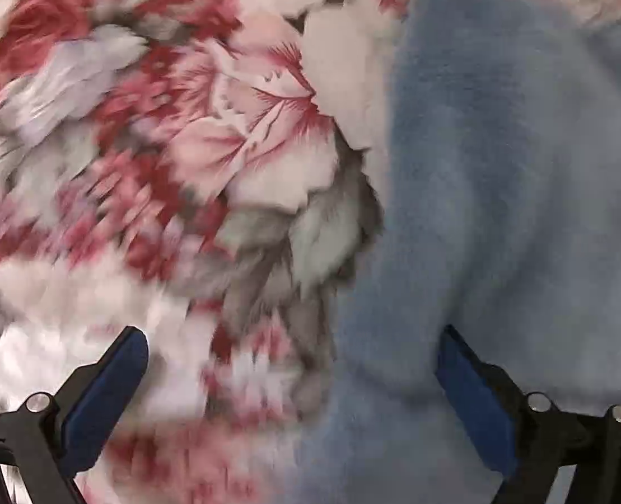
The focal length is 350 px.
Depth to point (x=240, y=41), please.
0.094 m
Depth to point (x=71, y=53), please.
0.080 m
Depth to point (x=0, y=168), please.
0.078 m
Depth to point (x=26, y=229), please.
0.084 m
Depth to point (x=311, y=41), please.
0.098 m
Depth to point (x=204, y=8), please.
0.091 m
